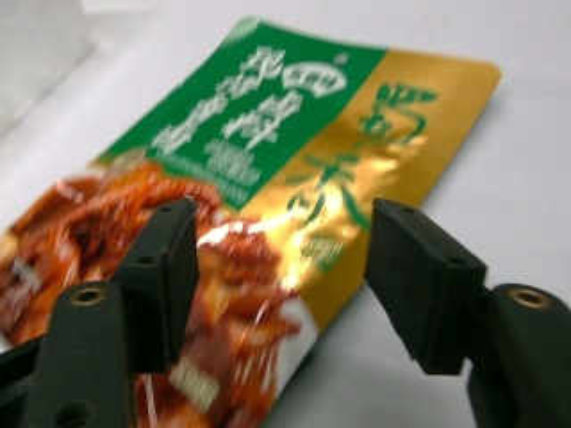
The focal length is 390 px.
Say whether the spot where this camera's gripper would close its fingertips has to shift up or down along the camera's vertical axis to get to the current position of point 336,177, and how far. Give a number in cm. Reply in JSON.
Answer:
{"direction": "up", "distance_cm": 2.4}

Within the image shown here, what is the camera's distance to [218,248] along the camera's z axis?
15.3cm

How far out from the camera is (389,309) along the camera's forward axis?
9.5cm

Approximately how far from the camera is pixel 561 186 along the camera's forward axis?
16.9cm

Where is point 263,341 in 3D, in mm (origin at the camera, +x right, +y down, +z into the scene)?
(-8, 43, 129)

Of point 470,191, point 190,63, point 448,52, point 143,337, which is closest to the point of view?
point 143,337

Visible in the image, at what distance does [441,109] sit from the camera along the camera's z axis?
18.9cm

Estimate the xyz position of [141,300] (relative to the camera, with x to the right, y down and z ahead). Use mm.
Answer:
(-28, 17, 72)

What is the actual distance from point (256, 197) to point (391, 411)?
0.094 metres

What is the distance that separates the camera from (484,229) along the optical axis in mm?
161

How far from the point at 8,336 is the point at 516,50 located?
289 millimetres

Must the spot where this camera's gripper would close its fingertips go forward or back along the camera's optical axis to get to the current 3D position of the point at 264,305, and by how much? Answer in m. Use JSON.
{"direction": "forward", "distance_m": 0.024}

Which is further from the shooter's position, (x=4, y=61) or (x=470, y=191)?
(x=4, y=61)

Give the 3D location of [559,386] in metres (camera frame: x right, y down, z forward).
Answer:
(0.035, 0.022, 0.053)

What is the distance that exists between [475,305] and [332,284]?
0.072 metres

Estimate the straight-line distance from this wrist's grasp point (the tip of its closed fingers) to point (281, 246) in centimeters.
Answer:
4.1

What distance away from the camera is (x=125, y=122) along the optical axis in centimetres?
23.6

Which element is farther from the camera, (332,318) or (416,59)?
(416,59)

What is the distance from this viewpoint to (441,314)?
0.077 metres

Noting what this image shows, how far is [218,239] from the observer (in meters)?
0.156

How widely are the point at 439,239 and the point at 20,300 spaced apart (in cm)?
16.5

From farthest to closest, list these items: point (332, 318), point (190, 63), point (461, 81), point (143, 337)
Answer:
point (190, 63), point (461, 81), point (332, 318), point (143, 337)

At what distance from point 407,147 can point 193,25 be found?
8.45 inches

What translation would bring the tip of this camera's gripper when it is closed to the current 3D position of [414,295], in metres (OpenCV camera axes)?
(0.029, 0.009, -0.028)

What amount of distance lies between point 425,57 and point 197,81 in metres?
0.129

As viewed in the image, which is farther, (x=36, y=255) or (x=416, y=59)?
(x=416, y=59)

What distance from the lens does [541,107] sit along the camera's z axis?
0.646 ft
